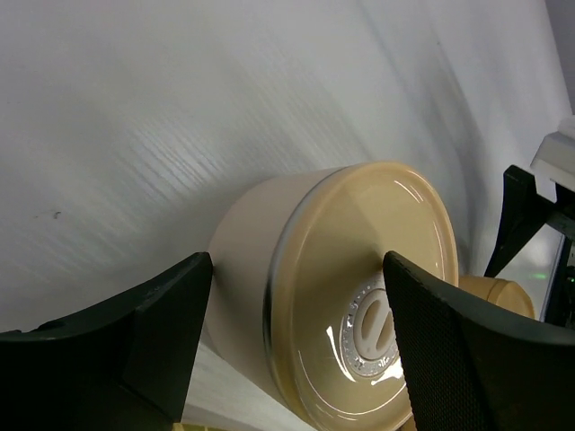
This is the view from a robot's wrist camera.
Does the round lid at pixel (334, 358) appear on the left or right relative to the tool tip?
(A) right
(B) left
A
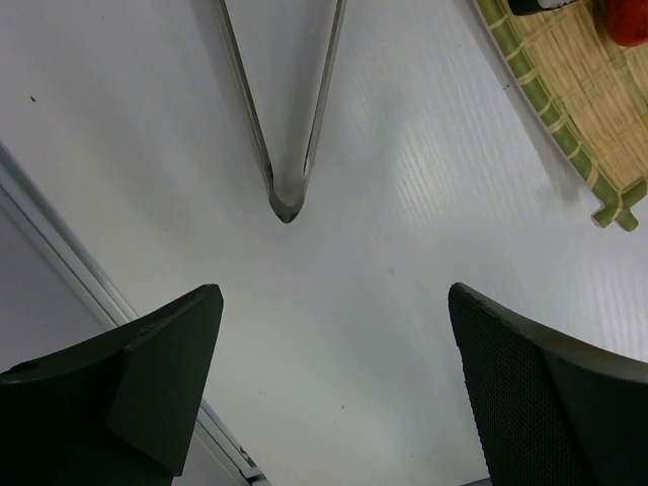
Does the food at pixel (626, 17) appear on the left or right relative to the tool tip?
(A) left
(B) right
B
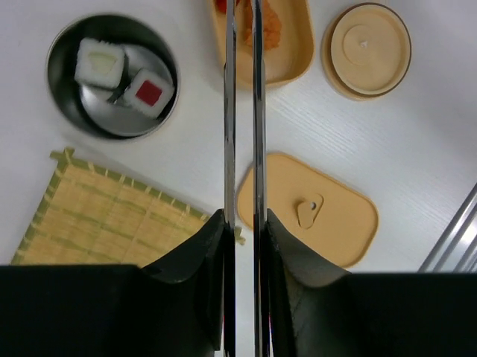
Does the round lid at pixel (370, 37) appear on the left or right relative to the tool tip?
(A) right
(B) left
A
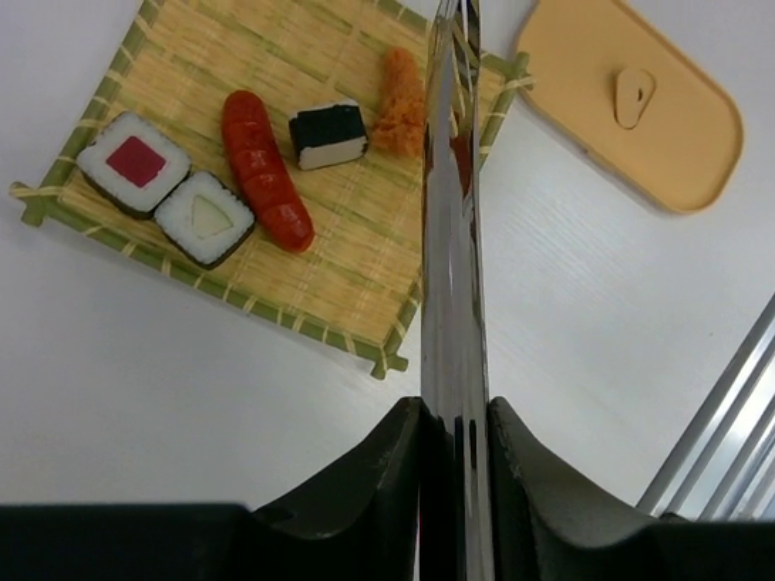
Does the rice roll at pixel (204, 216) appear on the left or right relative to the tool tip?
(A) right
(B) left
B
